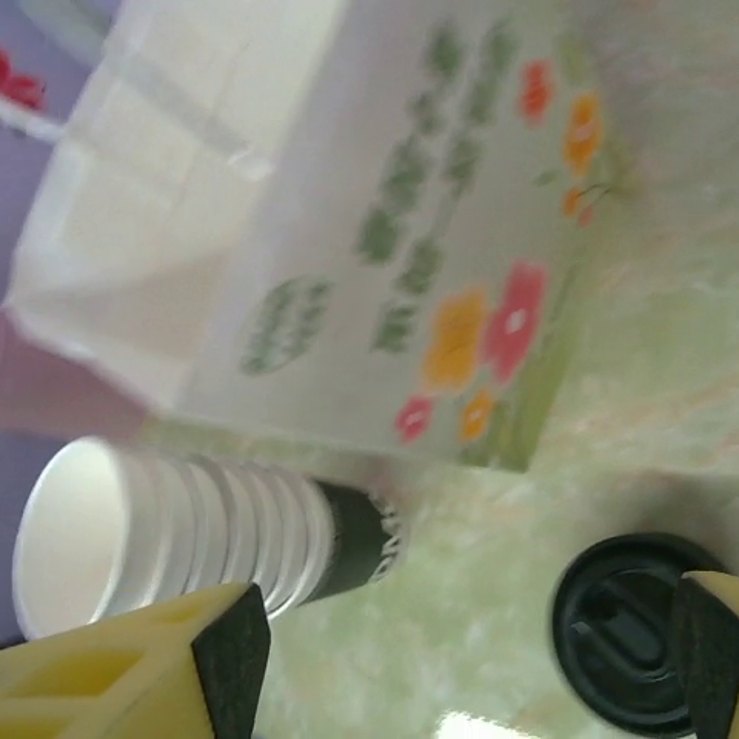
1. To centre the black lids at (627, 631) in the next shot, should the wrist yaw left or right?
right
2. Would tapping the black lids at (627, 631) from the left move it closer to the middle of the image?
no
